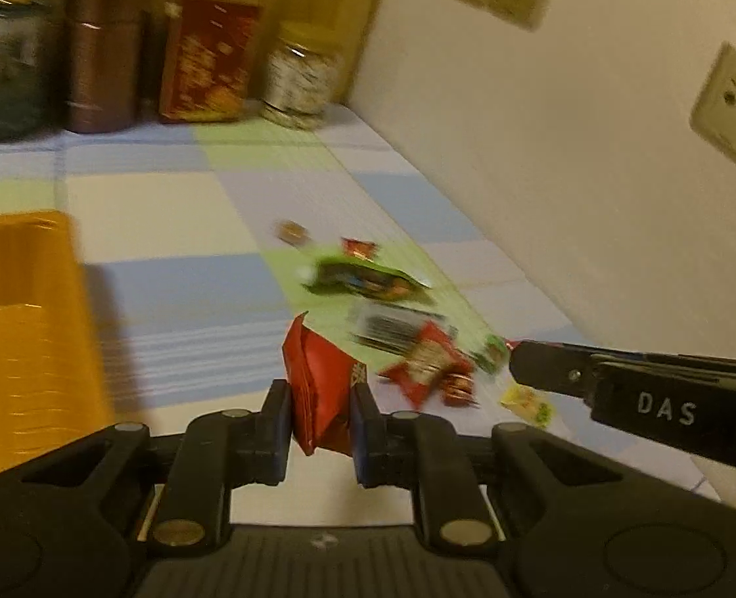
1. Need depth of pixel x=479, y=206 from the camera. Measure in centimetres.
Around 60.3 cm.
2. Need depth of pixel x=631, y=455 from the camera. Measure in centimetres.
Around 38.0 cm.
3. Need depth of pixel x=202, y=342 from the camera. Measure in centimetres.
Around 33.7 cm.
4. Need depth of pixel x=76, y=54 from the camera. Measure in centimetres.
Around 43.2 cm.
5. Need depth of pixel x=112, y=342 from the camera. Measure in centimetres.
Around 30.7 cm.
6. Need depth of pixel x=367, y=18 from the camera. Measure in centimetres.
Around 69.6 cm.
